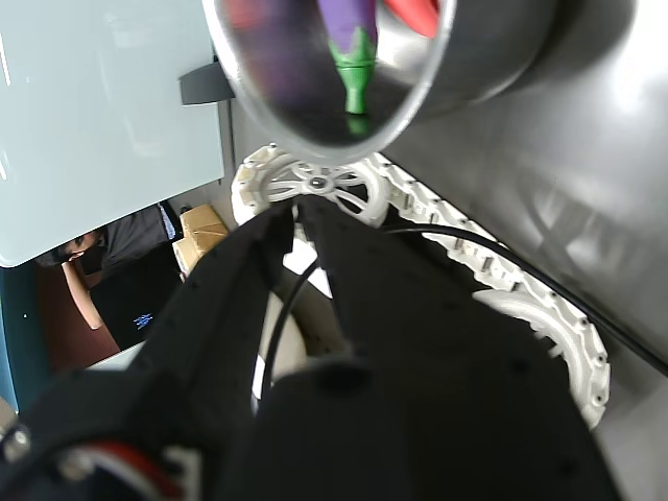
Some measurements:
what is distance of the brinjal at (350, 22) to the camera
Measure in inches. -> 8.5
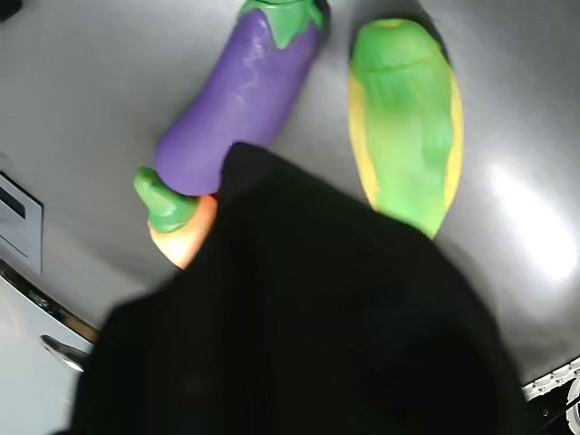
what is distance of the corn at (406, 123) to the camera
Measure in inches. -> 5.5
